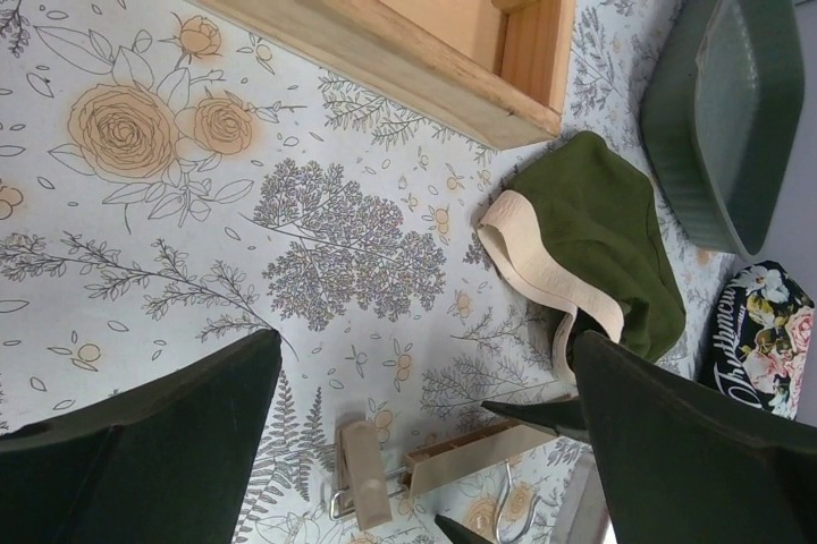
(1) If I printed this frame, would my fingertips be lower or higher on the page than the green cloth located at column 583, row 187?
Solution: lower
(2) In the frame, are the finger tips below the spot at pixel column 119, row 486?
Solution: no
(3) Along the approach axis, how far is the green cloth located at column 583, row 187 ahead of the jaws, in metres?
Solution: 0.238
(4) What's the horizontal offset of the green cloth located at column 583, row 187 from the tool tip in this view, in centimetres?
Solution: right: 12.7
